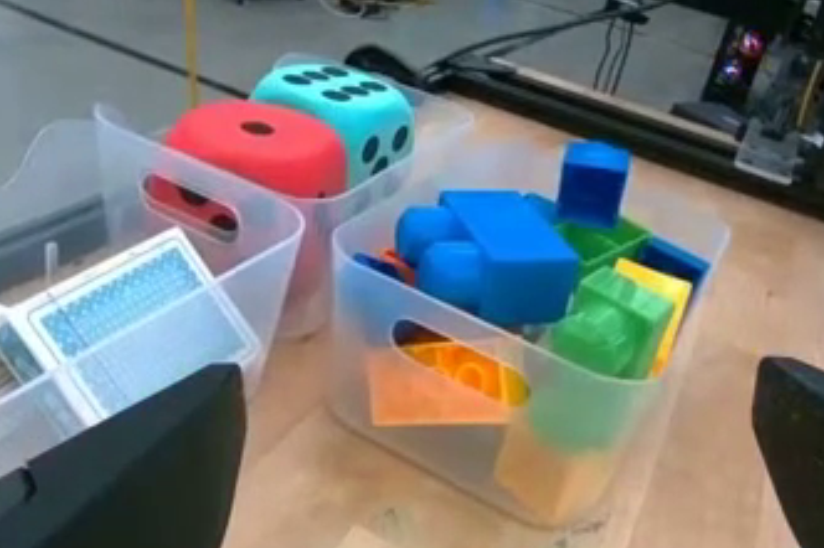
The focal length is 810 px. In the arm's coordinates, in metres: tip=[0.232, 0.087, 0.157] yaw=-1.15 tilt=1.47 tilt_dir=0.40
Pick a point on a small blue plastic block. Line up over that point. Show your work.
Small blue plastic block: at (594, 177)
Spot straight below the gripper: below the image
Error right in the image ≈ 0.080 m
Error up in the image ≈ 0.260 m
Image right, in the arm's axes = (cos(yaw), sin(yaw)) = (cos(-1.15), sin(-1.15)) = (0.408, -0.913)
Image up, in the arm's axes = (-sin(yaw), cos(yaw)) = (0.913, 0.408)
Move = error right × image right + error up × image up = 0.080 × (0.408, -0.913) + 0.260 × (0.913, 0.408) = (0.270, 0.033) m
Goal = tip + move = (0.232, 0.087) + (0.270, 0.033) = (0.502, 0.120) m
Length of the move = √(0.270² + 0.033²) = 0.272 m
Lined up before the move (within 0.02 m)? 0.272 ≥ 0.02, so no
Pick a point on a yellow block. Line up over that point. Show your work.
Yellow block: at (658, 283)
Spot straight below the gripper: below the image
Error right in the image ≈ 0.105 m
Error up in the image ≈ 0.208 m
Image right, in the arm's axes = (cos(yaw), sin(yaw)) = (cos(-1.15), sin(-1.15)) = (0.408, -0.913)
Image up, in the arm's axes = (-sin(yaw), cos(yaw)) = (0.913, 0.408)
Move = error right × image right + error up × image up = 0.105 × (0.408, -0.913) + 0.208 × (0.913, 0.408) = (0.233, -0.011) m
Goal = tip + move = (0.232, 0.087) + (0.233, -0.011) = (0.465, 0.076) m
Length of the move = √(0.233² + (-0.011)²) = 0.233 m
Lined up before the move (within 0.02 m)? 0.233 ≥ 0.02, so no
